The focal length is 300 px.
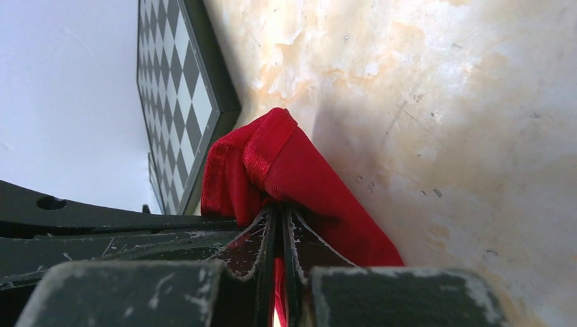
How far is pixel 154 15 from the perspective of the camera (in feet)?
1.103

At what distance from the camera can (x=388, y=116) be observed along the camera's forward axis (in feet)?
0.354

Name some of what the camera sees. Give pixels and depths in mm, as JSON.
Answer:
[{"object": "mat", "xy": [170, 82], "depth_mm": 310}, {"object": "napkin", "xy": [306, 170], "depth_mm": 121}]

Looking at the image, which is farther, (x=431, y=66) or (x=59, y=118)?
(x=59, y=118)

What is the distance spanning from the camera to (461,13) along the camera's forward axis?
0.083 metres

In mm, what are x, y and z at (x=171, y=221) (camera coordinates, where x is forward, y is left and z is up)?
(119, 48, -23)

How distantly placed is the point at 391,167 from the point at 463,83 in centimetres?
3.7

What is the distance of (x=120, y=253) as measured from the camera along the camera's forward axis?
0.103 meters

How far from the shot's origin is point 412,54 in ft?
0.318

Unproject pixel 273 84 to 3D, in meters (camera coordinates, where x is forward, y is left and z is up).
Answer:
(0.174, 0.009, 0.048)

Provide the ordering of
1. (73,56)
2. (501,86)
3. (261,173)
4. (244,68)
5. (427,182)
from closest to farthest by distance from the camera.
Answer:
(501,86) < (427,182) < (261,173) < (244,68) < (73,56)

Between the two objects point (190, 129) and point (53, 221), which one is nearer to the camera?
point (53, 221)

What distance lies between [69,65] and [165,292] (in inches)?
24.93

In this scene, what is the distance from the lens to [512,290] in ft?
0.263

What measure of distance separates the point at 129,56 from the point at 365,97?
0.571 m

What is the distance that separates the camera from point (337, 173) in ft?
0.445

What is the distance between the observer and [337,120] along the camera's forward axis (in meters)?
0.132
